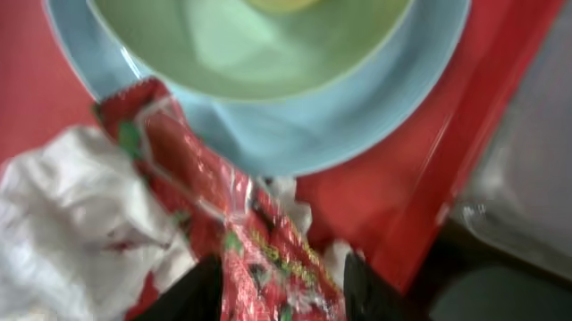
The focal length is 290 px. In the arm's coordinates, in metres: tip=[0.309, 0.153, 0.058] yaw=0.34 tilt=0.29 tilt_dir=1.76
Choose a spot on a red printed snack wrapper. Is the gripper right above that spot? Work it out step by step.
Red printed snack wrapper: pixel (281, 289)
Spot straight below the gripper: (280, 234)
Gap right in the image ≈ 0.000 m
Gap up in the image ≈ -0.023 m
Image right, in the arm's axes = (cos(yaw), sin(yaw)) = (cos(0.34), sin(0.34)) = (0.943, 0.333)
Image up, in the arm's axes = (-sin(yaw), cos(yaw)) = (-0.333, 0.943)
Move = gap right * image right + gap up * image up = 0.000 * (0.943, 0.333) + (-0.023) * (-0.333, 0.943) = (0.008, -0.022) m
New position = tip + move = (0.309, 0.153) + (0.008, -0.022) = (0.317, 0.131) m
Length of the move = sqrt(0.008^2 + (-0.022)^2) = 0.023 m
Lined up (within 0.02 m)? 0.023 >= 0.02, so no
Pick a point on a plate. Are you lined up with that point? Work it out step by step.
Plate: pixel (307, 147)
Spot straight below the gripper: (280, 234)
Gap right in the image ≈ 0.014 m
Gap up in the image ≈ 0.034 m
Image right, in the arm's axes = (cos(yaw), sin(yaw)) = (cos(0.34), sin(0.34)) = (0.943, 0.333)
Image up, in the arm's axes = (-sin(yaw), cos(yaw)) = (-0.333, 0.943)
Move = gap right * image right + gap up * image up = 0.014 * (0.943, 0.333) + 0.034 * (-0.333, 0.943) = (0.002, 0.037) m
New position = tip + move = (0.309, 0.153) + (0.002, 0.037) = (0.311, 0.190) m
Length of the move = sqrt(0.002^2 + 0.037^2) = 0.037 m
Lined up (within 0.02 m)? 0.037 >= 0.02, so no
